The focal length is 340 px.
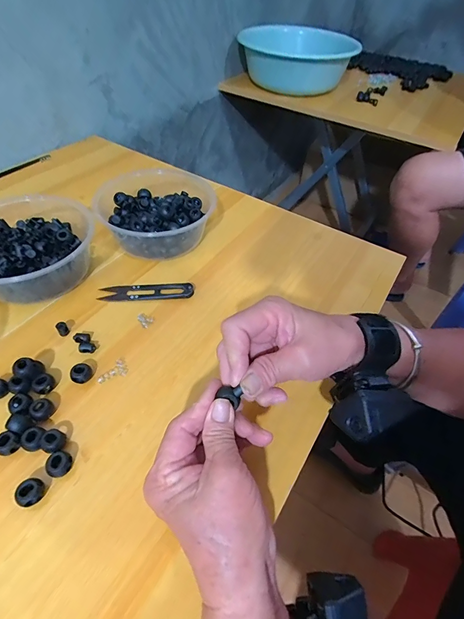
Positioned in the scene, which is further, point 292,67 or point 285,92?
point 285,92

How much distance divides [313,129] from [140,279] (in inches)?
33.58

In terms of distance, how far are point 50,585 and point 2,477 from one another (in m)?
0.083

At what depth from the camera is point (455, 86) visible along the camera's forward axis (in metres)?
0.791

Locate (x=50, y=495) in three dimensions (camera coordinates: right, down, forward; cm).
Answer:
(-13.1, 13.4, 24.2)

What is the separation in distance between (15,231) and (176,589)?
1.229 feet

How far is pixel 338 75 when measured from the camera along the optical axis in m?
0.716

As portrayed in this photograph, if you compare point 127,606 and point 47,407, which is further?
point 47,407

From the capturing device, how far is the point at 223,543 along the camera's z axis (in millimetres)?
174

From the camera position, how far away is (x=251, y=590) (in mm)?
171

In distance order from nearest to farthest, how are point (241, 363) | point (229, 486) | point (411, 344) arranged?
point (229, 486), point (241, 363), point (411, 344)

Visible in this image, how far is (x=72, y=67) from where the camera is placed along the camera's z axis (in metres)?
0.531

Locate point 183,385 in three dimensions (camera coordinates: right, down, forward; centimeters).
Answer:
(-4.3, 6.8, 29.9)

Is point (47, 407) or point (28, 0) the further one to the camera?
point (28, 0)

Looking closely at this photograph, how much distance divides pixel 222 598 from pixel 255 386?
0.366ft

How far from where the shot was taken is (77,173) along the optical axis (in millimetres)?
530

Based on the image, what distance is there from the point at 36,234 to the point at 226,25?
0.684 metres

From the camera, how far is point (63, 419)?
10.82 inches

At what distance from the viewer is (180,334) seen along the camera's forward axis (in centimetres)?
33.6

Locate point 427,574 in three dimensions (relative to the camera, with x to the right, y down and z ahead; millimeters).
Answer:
(265, 359, 454)

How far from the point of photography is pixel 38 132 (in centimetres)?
52.6

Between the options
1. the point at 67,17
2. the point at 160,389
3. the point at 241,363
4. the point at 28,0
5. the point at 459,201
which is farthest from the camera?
the point at 459,201

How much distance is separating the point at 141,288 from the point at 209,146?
673 mm
